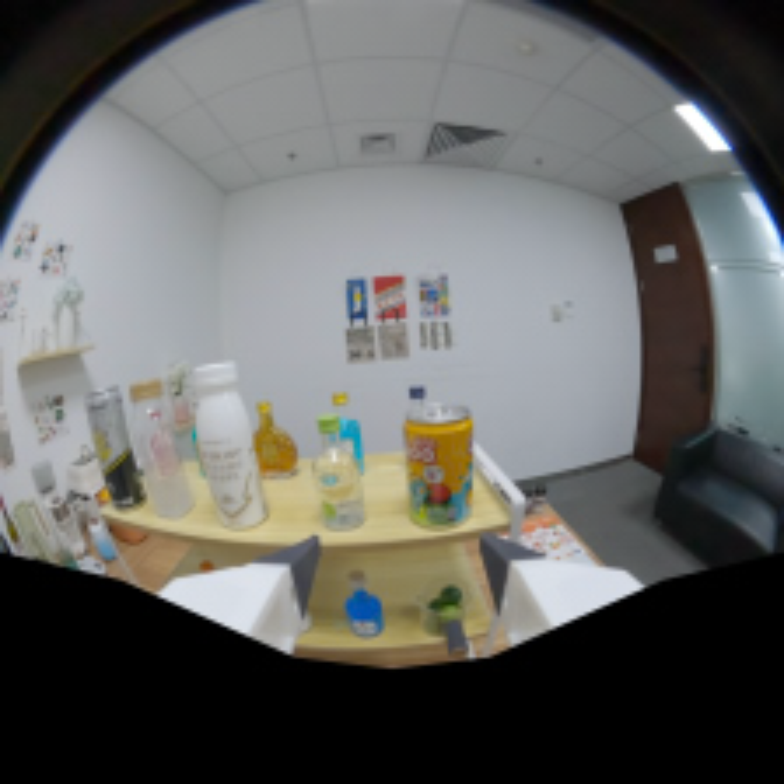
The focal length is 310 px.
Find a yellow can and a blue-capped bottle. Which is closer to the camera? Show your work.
Yellow can: at (439, 463), depth ≈ 21.8 cm
Blue-capped bottle: at (362, 610), depth ≈ 26.3 cm
Depths: 21.8 < 26.3
Closer: yellow can
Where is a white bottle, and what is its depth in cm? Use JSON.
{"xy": [229, 449], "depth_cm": 22.4}
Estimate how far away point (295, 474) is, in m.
0.358
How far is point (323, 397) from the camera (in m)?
2.063
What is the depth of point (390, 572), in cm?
39.0
